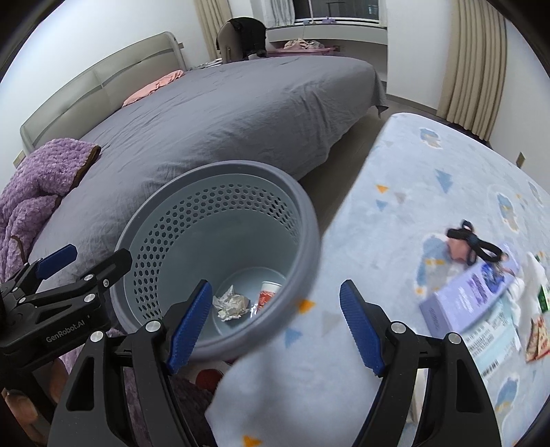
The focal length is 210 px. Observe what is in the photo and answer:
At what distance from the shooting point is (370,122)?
4.068ft

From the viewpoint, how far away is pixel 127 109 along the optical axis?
106.9cm

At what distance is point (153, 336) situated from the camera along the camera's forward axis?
6.3cm

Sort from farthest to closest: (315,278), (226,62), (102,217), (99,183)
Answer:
1. (226,62)
2. (99,183)
3. (102,217)
4. (315,278)

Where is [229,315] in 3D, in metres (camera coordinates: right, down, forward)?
(-0.091, 0.158, 0.385)

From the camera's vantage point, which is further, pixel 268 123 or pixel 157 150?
pixel 268 123

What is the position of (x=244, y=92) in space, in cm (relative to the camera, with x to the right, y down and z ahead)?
(-9.3, -40.9, 50.2)

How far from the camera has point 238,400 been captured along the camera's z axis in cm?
13.1

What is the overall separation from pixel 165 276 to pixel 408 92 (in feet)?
7.094

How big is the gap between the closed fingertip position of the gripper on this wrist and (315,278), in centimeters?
6.8

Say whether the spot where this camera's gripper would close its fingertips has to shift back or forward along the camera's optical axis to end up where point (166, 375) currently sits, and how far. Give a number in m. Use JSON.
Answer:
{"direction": "back", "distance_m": 0.078}

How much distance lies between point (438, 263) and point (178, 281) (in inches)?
15.25

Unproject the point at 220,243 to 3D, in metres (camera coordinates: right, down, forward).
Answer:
(-0.107, 0.016, 0.394)

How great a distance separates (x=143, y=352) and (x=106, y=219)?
1.122ft

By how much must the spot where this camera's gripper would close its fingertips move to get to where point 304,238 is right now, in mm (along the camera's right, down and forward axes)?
(24, -34, 59)

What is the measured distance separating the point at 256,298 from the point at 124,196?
32.3 centimetres

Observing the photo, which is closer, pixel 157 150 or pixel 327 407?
pixel 327 407

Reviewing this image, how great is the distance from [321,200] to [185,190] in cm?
65.4

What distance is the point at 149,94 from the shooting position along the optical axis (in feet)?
4.230

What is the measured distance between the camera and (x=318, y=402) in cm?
12.3

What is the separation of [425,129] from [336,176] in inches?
24.44

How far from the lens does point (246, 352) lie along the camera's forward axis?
155mm

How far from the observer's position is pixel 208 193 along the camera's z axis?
12.82 inches

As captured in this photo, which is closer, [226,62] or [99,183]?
[99,183]

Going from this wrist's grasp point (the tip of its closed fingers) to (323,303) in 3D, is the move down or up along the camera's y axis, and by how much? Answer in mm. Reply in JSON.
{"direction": "down", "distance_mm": 22}

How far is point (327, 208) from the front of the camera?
0.840 metres

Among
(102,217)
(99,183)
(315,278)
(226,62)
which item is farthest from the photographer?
(226,62)
